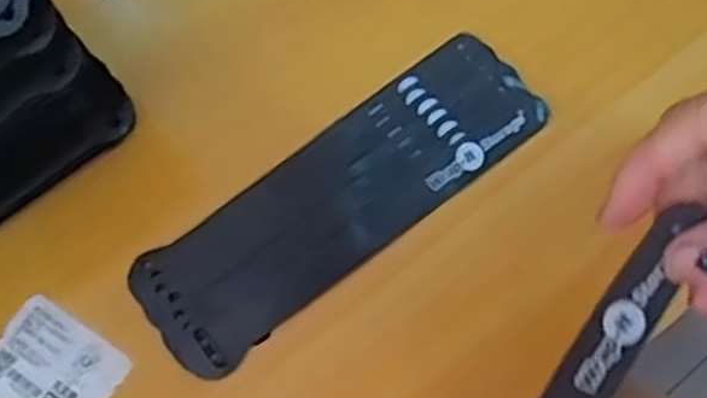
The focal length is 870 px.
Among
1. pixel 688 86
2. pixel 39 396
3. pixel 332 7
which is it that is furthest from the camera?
pixel 332 7

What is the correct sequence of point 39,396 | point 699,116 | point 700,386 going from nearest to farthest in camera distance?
point 699,116 → point 39,396 → point 700,386

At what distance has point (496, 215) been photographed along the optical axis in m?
0.45

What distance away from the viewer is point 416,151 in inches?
16.12

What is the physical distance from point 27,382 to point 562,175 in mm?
272

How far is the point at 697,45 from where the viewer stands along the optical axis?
1.474 feet

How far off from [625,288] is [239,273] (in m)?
0.19

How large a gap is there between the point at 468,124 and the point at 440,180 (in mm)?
30

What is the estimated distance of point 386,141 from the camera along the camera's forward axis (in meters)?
0.41

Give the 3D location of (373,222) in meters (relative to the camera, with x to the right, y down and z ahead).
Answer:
(0.009, 0.011, 0.409)

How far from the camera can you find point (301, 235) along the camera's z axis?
0.41 metres

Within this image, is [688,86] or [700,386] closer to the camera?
[688,86]

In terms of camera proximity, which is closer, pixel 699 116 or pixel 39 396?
pixel 699 116

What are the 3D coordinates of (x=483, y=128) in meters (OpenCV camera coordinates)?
(0.061, -0.033, 0.408)

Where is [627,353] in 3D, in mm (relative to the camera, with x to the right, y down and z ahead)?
(86, 48, 269)

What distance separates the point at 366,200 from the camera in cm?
41.1

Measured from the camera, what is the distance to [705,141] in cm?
24.5

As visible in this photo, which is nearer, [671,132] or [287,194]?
[671,132]

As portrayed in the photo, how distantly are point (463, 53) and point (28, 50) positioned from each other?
197 mm

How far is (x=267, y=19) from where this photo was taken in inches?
21.51

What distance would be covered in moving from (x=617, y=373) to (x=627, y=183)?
5.9 centimetres

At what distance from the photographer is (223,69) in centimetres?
53.4
